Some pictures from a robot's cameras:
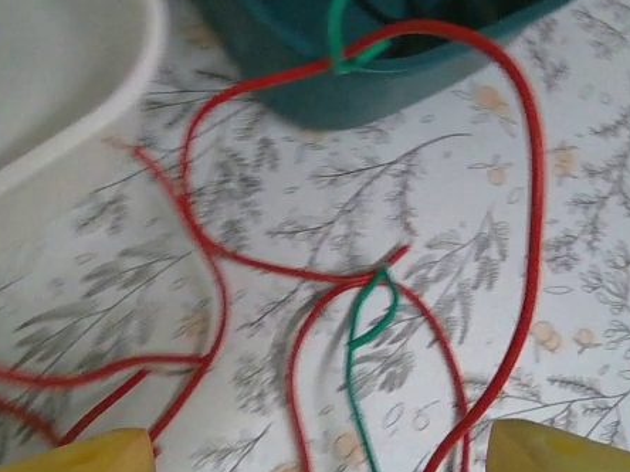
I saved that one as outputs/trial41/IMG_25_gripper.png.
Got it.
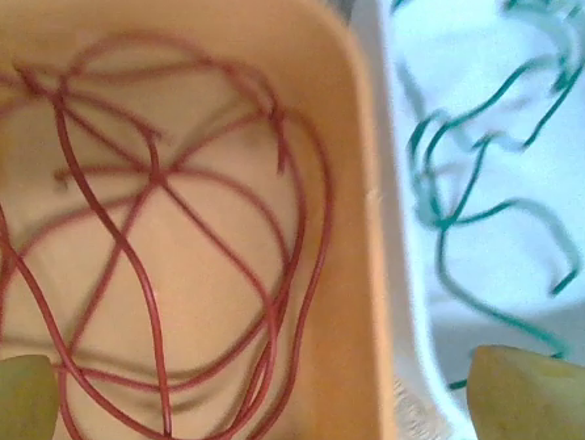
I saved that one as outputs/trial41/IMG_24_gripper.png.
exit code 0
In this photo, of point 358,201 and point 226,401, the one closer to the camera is point 358,201.
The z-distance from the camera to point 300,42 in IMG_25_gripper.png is 18 centimetres.
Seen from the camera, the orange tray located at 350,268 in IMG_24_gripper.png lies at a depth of 20 centimetres.
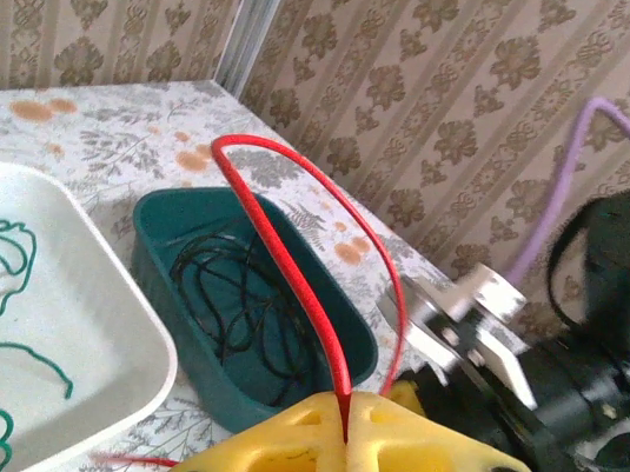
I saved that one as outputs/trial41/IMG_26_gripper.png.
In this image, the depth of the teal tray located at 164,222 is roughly 45 centimetres.
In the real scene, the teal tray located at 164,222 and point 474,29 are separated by 49 centimetres, point to point.
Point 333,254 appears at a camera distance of 61 centimetres.
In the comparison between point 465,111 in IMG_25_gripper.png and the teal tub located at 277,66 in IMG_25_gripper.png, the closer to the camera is the teal tub located at 277,66 in IMG_25_gripper.png.
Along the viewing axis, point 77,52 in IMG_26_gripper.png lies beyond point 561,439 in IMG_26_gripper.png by 38 centimetres.
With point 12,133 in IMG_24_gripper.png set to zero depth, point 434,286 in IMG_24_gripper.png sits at 4 centimetres.
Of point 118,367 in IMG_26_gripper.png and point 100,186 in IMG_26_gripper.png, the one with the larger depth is point 100,186 in IMG_26_gripper.png.
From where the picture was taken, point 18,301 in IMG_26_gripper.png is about 36 centimetres away.
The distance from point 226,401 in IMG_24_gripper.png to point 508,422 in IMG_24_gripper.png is 16 centimetres.
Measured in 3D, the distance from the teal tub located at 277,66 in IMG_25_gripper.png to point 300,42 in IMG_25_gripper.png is 2 centimetres.
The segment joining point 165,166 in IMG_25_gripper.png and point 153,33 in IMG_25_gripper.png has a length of 7 centimetres.
